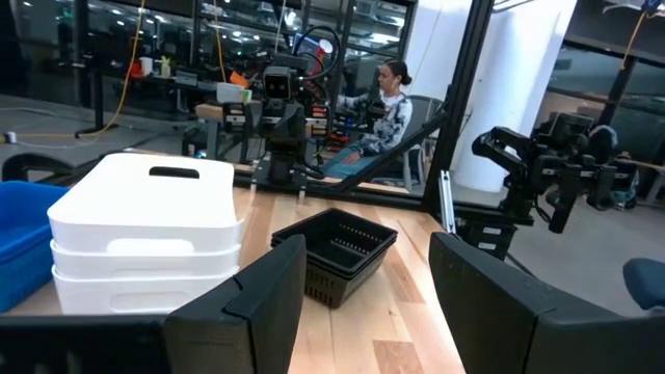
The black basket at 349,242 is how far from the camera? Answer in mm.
The distance between the lens and the black basket at 349,242 is 521 millimetres.
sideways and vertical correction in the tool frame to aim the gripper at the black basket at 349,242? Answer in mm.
To line the gripper up with the black basket at 349,242 in its own frame, it should move 10 millimetres to the right and 198 millimetres down.
